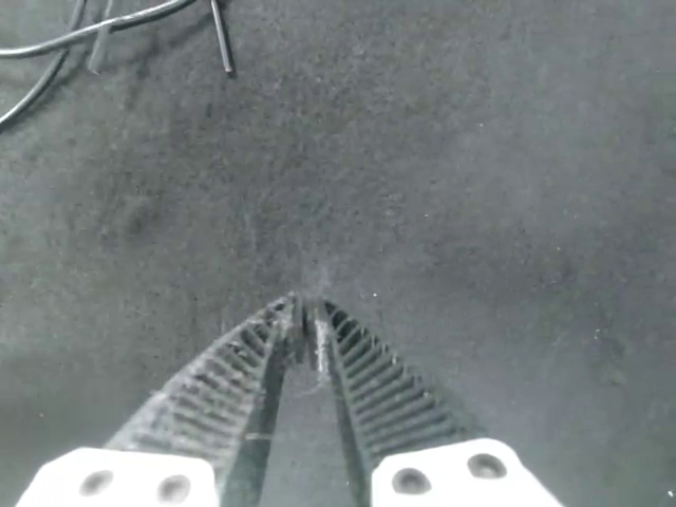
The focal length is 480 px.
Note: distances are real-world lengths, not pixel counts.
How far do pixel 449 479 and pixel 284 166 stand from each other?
0.14 metres

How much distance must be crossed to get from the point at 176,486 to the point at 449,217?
0.488ft

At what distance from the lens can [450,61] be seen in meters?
0.19

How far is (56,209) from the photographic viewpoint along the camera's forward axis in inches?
7.75

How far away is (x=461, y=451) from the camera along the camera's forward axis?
0.08 m

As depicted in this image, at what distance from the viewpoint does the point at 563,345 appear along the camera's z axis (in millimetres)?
200

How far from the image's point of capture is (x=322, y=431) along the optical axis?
203 millimetres

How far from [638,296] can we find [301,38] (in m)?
0.17

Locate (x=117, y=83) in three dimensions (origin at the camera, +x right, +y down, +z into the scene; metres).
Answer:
(-0.086, -0.065, 0.193)

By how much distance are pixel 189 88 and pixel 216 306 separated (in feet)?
0.29

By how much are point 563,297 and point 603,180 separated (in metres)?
0.05

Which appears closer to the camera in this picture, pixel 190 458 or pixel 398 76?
pixel 190 458

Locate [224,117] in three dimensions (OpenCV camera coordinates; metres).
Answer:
(-0.043, -0.052, 0.194)

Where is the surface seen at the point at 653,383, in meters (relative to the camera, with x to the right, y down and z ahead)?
(0.135, 0.058, 0.201)

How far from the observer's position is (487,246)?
0.20m

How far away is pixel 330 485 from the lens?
20.4cm

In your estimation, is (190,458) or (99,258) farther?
(99,258)

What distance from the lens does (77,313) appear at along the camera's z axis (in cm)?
20.0

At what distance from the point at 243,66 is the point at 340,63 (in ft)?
0.13

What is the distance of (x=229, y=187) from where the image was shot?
0.20m

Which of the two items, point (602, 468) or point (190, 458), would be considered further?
point (602, 468)
